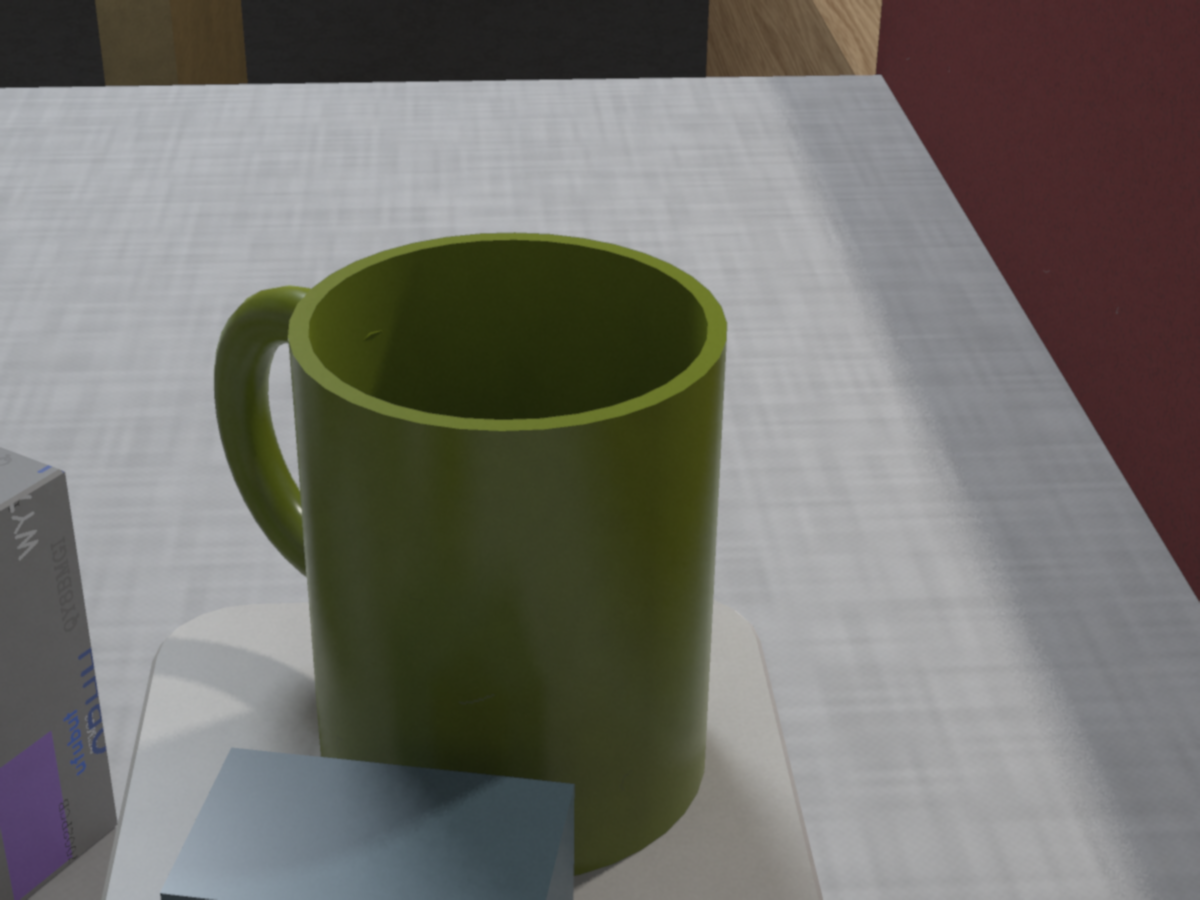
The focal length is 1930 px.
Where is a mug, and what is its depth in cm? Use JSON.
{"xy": [499, 529], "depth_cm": 27.3}
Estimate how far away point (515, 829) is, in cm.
27.3
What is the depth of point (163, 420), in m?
0.61
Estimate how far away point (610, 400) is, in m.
0.33
